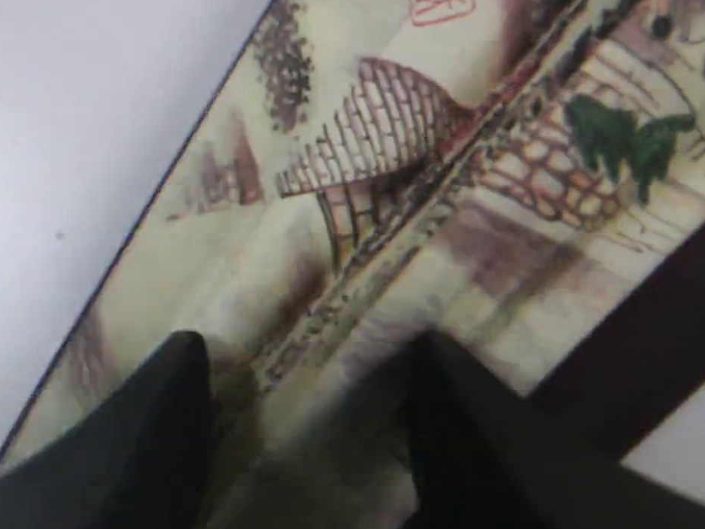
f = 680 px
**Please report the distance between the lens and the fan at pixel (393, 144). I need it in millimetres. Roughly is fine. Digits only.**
118

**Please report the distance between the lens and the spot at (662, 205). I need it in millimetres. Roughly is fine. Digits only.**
120

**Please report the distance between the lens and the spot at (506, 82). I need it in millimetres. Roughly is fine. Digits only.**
116

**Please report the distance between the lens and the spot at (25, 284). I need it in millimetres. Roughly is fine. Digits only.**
118

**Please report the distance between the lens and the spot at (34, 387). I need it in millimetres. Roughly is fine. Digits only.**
119

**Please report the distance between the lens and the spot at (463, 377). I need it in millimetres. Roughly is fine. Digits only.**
101

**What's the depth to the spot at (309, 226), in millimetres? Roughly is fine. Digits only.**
118

